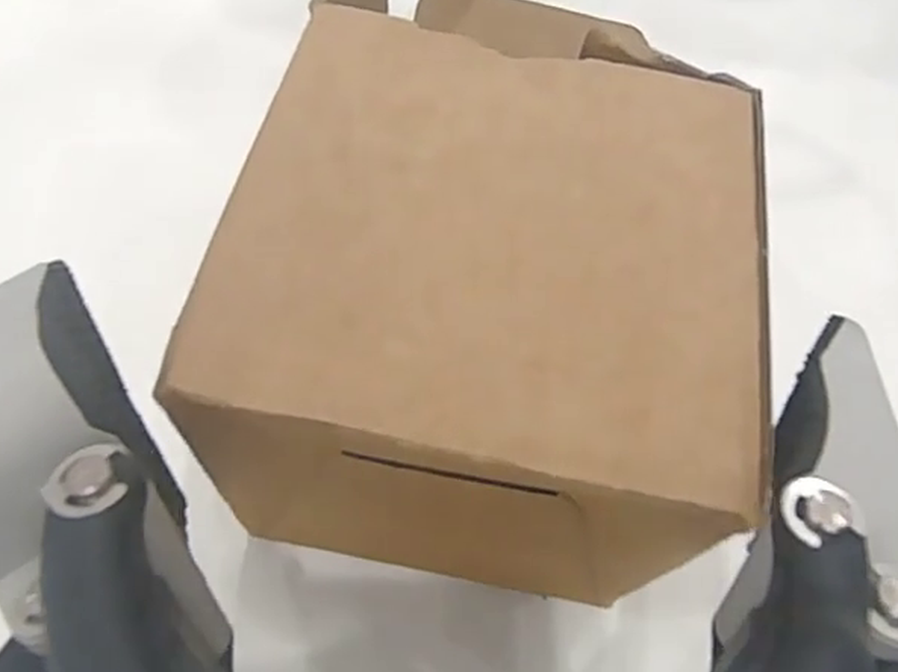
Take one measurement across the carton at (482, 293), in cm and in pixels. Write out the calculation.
Actual size ≈ 8.0 cm
Edge pixels: (224, 212), (769, 385)
Apparent size = sqrt((769 - 224)^2 + (385 - 212)^2) = 572 px
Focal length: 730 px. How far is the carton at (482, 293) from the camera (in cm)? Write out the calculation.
Distance = focal length * actual size / apparent size = 730 * 8.0 / 572 = 10.2 cm
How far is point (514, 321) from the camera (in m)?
0.097
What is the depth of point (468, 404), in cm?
9.1
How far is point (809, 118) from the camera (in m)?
0.241
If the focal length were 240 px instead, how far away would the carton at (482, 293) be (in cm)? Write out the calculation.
Distance = focal length * actual size / apparent size = 240 * 8.0 / 572 = 3.4 cm
